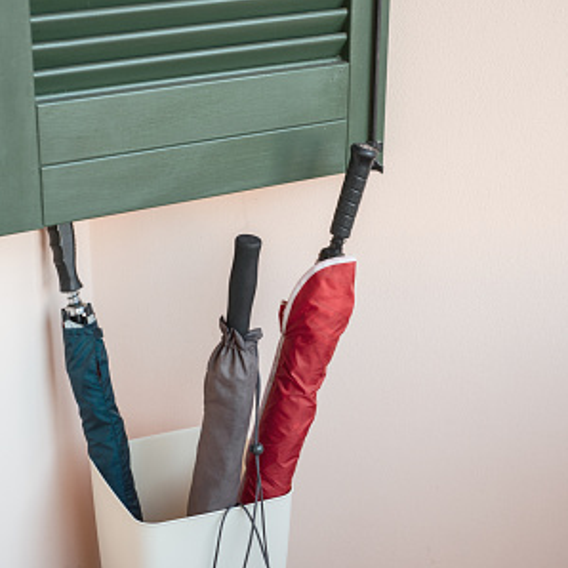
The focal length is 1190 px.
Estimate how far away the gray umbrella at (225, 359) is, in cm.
168.2
